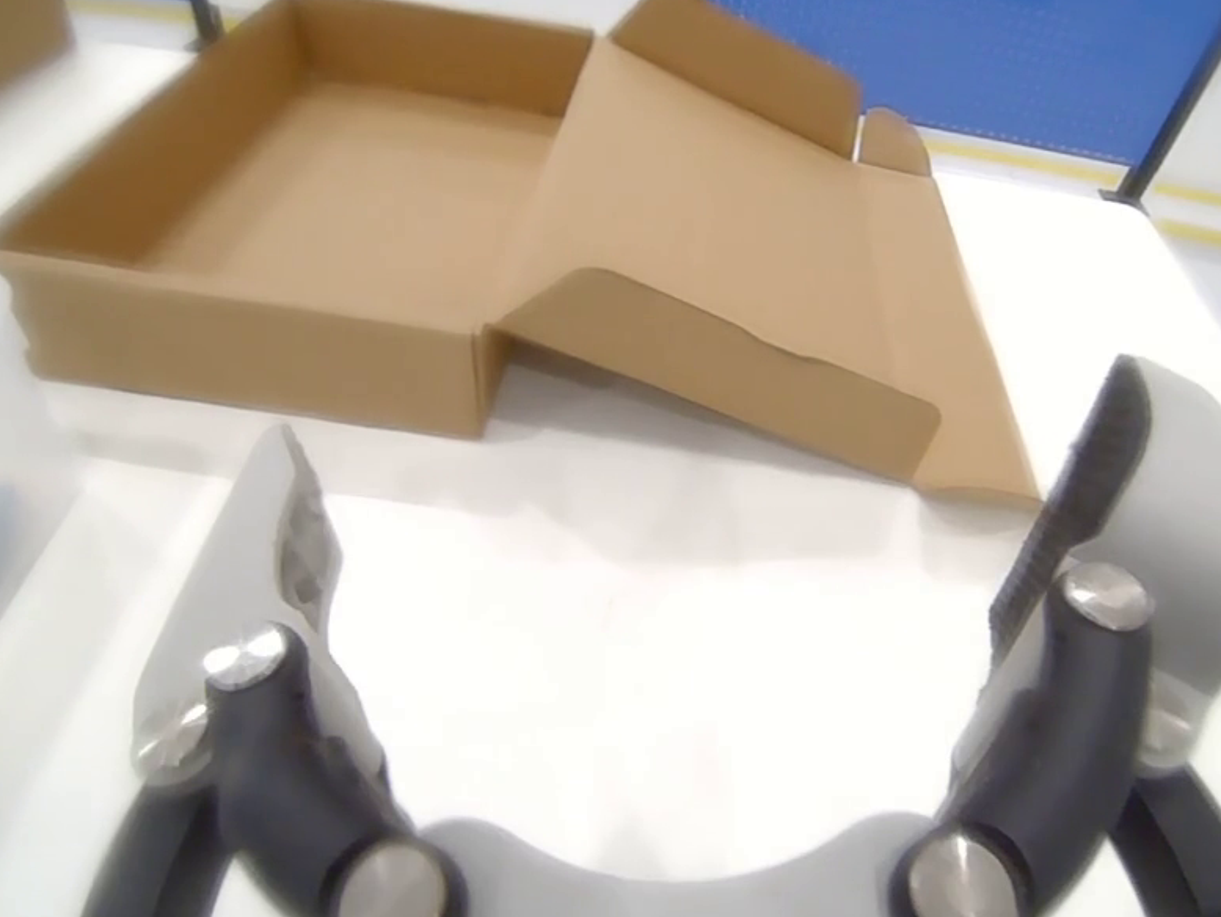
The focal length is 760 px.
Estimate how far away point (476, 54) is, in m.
0.53
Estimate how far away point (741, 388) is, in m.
0.32
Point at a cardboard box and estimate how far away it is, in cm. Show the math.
Location: (360, 197)
Opposite edges: (90, 155), (958, 257)
Apparent span = √((958 - 90)² + (257 - 155)²) = 874 px
Actual span ≈ 49.1 cm
Distance = focal length × actual span / apparent span = 760 × 49.1 / 874 = 42.7 cm
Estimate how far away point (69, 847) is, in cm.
21.7
